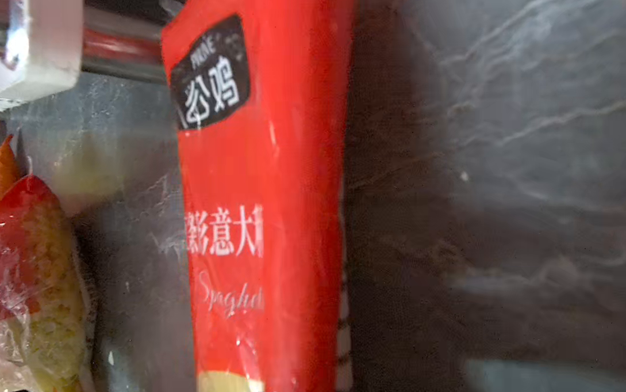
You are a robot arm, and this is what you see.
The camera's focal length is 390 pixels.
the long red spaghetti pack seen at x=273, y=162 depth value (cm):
8.2
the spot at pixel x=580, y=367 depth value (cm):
7.7
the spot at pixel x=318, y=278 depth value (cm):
8.0
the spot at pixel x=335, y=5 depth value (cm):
8.0
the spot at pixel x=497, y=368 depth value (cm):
8.7
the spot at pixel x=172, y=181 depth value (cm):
18.5
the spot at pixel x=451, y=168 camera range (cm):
9.3
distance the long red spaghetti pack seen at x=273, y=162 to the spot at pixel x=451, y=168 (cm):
4.2
